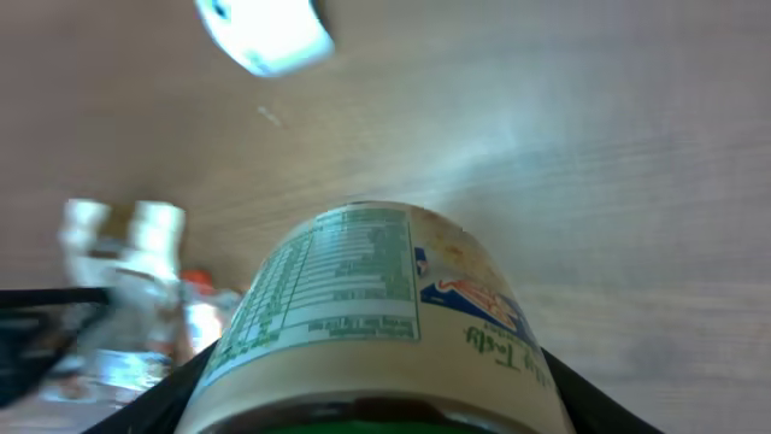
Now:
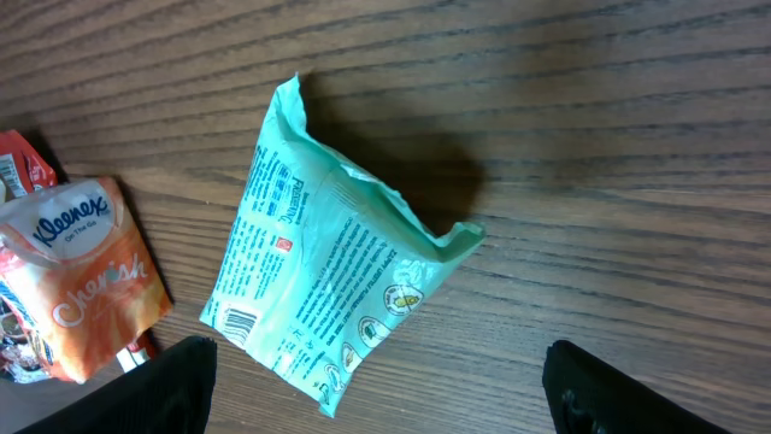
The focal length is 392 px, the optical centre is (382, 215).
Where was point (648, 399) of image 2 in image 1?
on the gripper
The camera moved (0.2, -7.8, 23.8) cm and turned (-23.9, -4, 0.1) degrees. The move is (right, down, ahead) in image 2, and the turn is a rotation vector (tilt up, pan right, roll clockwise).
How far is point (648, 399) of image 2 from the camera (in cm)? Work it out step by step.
Match in image 1: it moves with the camera, so can't triangulate
Estimated depth ~ 6.3 cm
